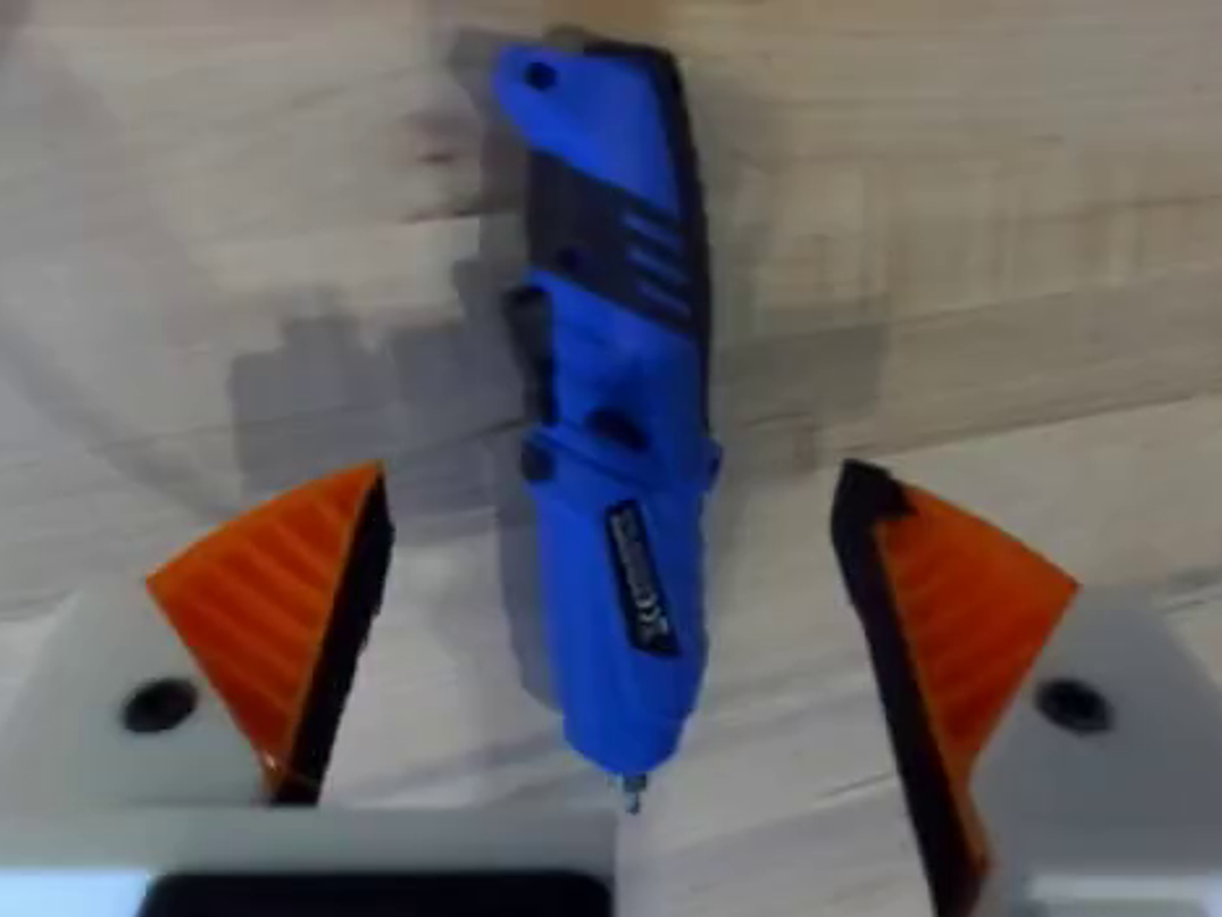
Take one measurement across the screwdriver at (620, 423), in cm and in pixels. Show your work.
Physical span ≈ 4.6 cm
Endpoints: (527, 430), (706, 418)
Span in the image = √((706 − 527)² + (430 − 418)²) = 179 px
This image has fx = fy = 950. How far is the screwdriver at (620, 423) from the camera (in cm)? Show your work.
Depth = focal length × physical span / span in the image = 950 × 4.6 / 179 = 24.4 cm
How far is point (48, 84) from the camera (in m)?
0.21
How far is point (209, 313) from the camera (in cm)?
23.8
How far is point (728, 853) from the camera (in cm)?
36.1
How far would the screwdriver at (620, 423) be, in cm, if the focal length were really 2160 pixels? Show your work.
Depth = focal length × physical span / span in the image = 2160 × 4.6 / 179 = 55.5 cm
